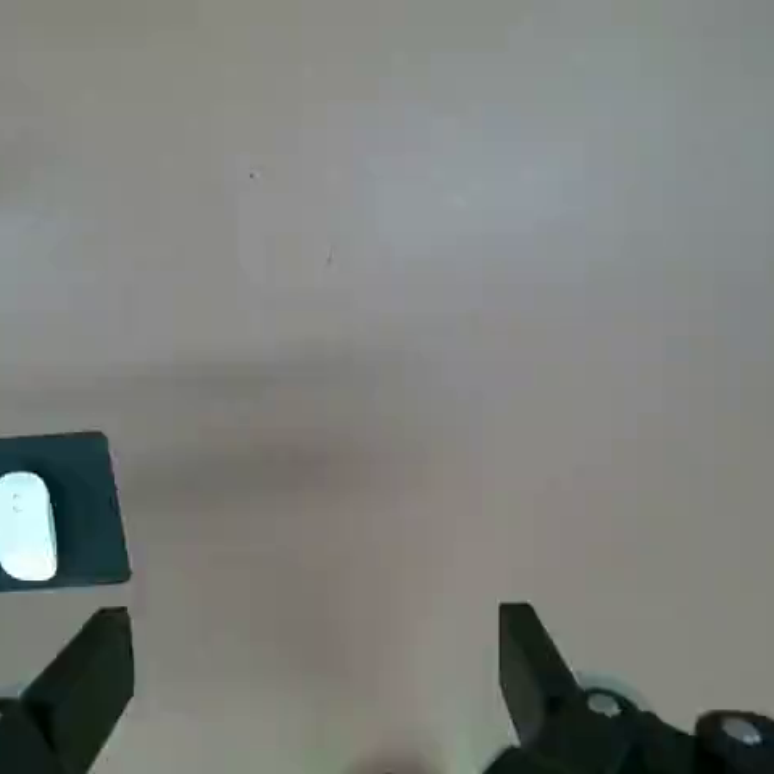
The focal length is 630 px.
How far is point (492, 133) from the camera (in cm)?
56.8
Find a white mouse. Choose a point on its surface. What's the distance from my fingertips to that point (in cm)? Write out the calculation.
Where the fingertips would meet: pixel (321, 608), depth ~ 15.6 cm
White mouse: pixel (21, 503), depth ~ 60.3 cm
Ahead = object depth - fingertip depth = 60.3 - 15.6 = 44.7 cm
Right of the fingertips ~ -31.6 cm
Down from the fingertips ~ 5.6 cm
Distance = sqrt(ahead**2 + right**2 + down**2) = sqrt(44.7**2 + (-31.6)**2 + 5.6**2) = 55.0 cm
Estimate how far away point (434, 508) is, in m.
0.633
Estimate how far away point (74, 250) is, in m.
0.595
